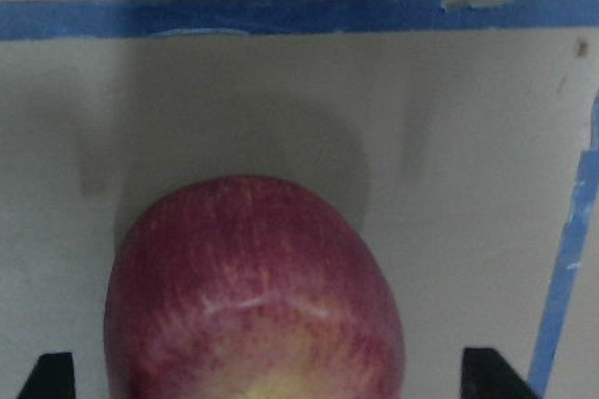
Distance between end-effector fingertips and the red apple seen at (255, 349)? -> The red apple seen at (255, 349) is 3.0 centimeters away.
